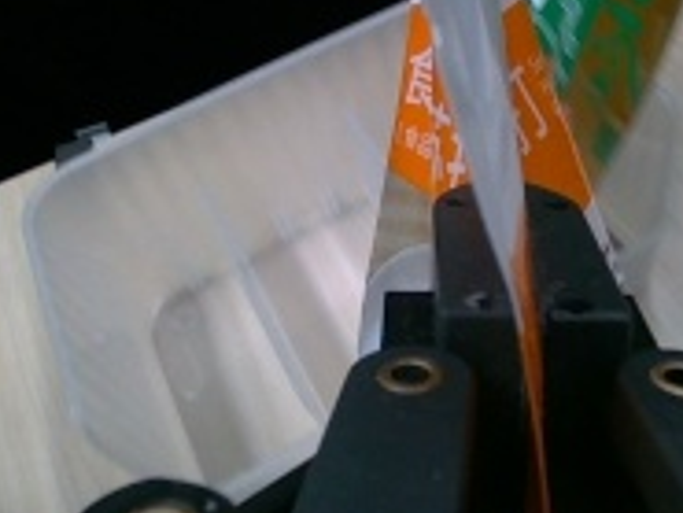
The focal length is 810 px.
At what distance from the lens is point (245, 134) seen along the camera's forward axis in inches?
14.23

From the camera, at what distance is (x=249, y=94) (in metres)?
0.349

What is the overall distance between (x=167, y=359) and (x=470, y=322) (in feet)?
1.058

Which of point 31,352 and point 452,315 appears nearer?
point 452,315

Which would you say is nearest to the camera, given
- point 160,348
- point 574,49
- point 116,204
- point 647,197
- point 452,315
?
point 452,315

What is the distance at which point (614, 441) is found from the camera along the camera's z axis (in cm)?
7.0

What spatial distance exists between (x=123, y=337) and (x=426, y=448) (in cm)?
32.7

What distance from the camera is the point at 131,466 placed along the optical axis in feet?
0.928

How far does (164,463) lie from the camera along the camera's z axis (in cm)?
32.8

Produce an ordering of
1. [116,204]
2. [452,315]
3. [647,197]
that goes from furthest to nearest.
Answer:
[116,204] → [647,197] → [452,315]

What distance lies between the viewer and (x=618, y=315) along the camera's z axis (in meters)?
0.073

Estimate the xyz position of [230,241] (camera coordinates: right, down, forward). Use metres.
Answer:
(-0.053, -0.008, 0.398)

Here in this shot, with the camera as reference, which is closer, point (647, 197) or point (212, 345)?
point (647, 197)

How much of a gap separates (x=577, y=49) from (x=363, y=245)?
0.156m

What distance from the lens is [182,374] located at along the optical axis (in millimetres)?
378

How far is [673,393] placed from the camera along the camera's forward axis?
2.60 inches

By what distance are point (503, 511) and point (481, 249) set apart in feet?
0.090

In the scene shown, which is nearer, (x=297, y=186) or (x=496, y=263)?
(x=496, y=263)

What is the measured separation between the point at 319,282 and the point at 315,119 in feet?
0.256

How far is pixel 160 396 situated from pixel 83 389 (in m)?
0.090

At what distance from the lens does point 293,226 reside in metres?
0.408

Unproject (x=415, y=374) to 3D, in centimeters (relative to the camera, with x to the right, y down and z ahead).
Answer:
(0.7, 1.1, 7.3)

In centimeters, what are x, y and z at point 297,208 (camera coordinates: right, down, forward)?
(-2.1, -2.4, 40.1)
